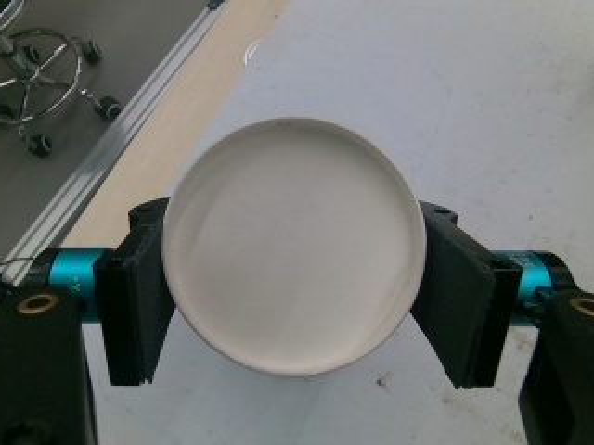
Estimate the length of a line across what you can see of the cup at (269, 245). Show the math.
Real size ≈ 5.8 cm
Opposite edges: (162, 245), (424, 245)
Apparent size = 424 - 162 = 262 px
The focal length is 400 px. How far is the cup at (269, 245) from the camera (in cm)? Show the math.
Depth = focal length × real size / apparent size = 400 × 5.8 / 262 = 8.9 cm
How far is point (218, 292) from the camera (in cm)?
9.0
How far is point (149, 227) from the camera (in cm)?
9.0
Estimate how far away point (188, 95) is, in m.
0.45
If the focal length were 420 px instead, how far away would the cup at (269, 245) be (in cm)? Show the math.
Depth = focal length × real size / apparent size = 420 × 5.8 / 262 = 9.3 cm
